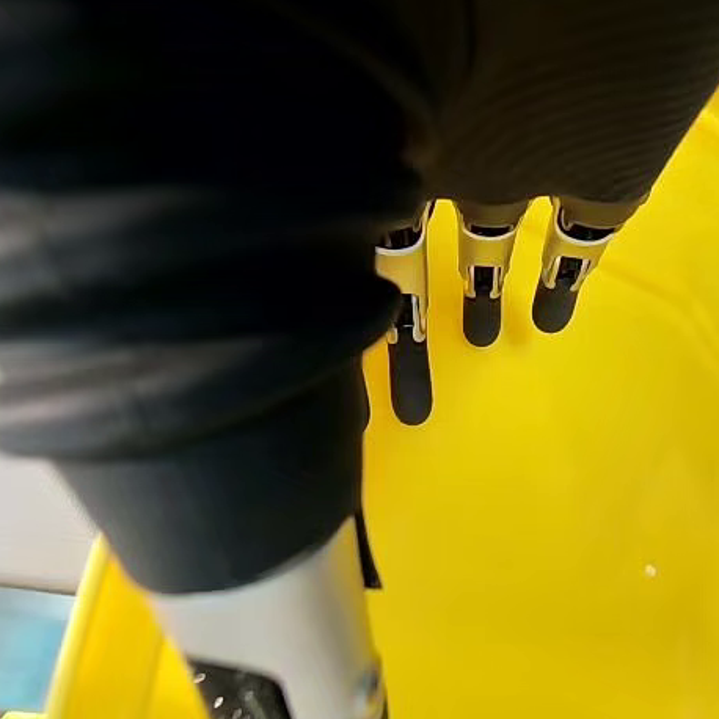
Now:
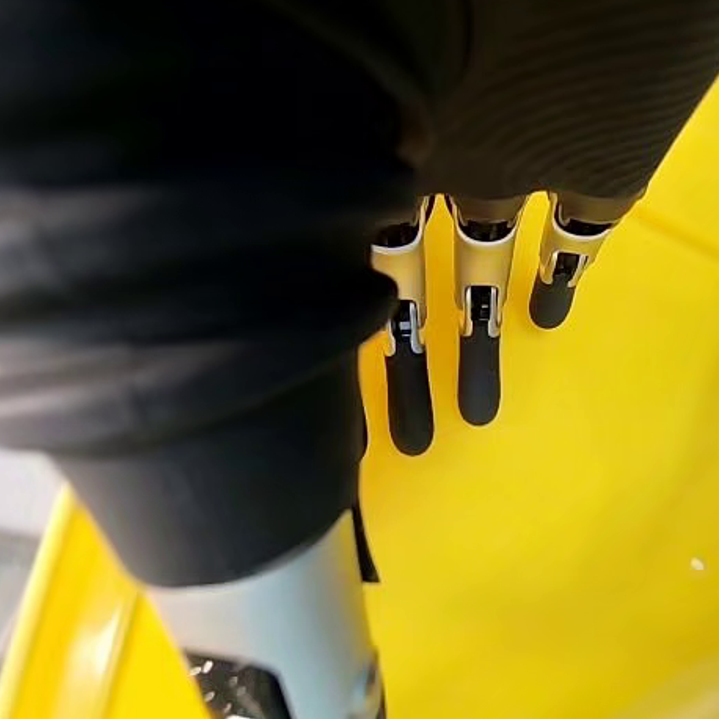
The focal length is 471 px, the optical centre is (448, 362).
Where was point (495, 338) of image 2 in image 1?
moved
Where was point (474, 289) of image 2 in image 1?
moved
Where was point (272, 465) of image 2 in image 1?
on the gripper
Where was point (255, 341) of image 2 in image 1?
on the gripper
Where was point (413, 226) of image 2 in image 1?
on the gripper
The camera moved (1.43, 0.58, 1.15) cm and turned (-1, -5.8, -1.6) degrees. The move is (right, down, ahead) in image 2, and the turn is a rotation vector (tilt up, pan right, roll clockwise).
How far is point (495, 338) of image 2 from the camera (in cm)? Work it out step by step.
In image 1: it moved, so can't triangulate
Depth ≈ 14.8 cm
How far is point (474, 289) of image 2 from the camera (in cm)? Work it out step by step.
In image 1: it moved, so can't triangulate
Depth ≈ 13.8 cm
